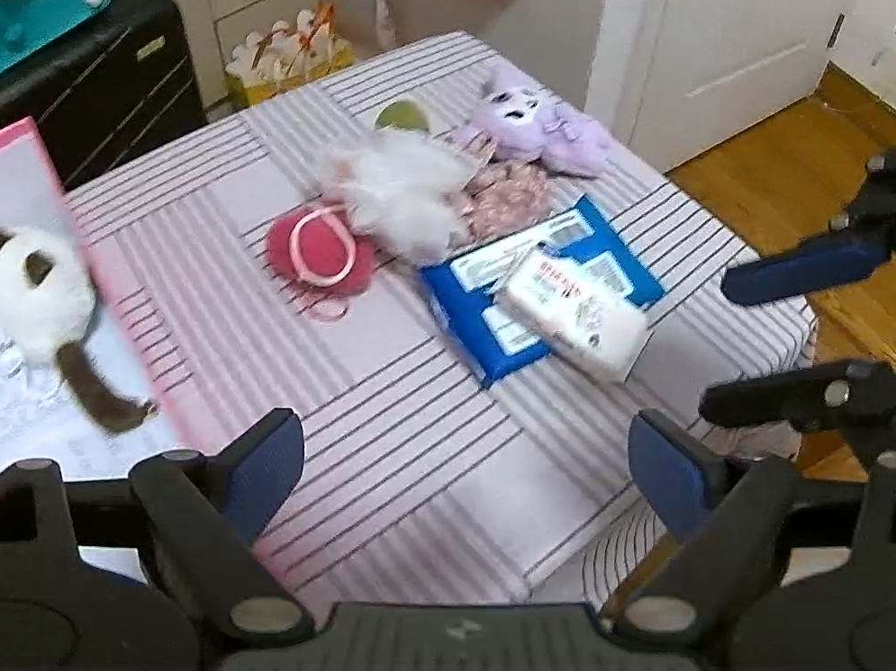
To keep the pink round pouch from colliding with the blue packet at (468, 320), which sideways direction in the image should it not be moved, left or right?
Right
After a quarter turn clockwise, is the fluffy white plush at (399, 190) above or below the white tissue pack?
Above
If a cloth is pulled across the picture starting from the right edge, which gets covered first: the white tissue pack or the pink round pouch?
The white tissue pack
If you slide a sheet of paper up over the printed photo from its bottom edge, which of the blue packet at (468, 320) or the fluffy white plush at (399, 190) gets hidden first?
The blue packet
